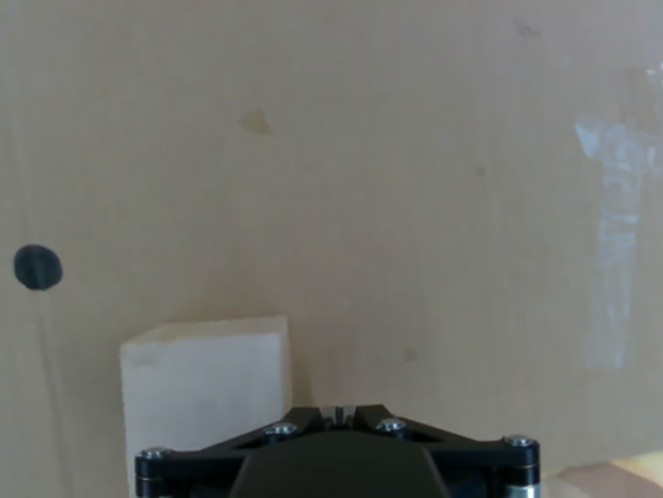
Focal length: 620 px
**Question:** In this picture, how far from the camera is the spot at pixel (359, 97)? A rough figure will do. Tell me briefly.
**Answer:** The camera is 12 in from the spot at pixel (359, 97).

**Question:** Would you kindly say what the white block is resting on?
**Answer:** The white block is resting on a flat tan surface.

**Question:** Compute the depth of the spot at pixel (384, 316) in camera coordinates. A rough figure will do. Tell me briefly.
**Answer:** Somewhere near 12 in.

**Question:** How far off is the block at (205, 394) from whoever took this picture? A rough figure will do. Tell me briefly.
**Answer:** Somewhere near 9 in.

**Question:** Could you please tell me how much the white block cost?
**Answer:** Sorry, I can't tell its price.

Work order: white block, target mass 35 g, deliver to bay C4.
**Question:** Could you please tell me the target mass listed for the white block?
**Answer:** The target mass listed for the white block is 35 g.

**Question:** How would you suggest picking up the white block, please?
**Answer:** Please grip opposite sides gently.

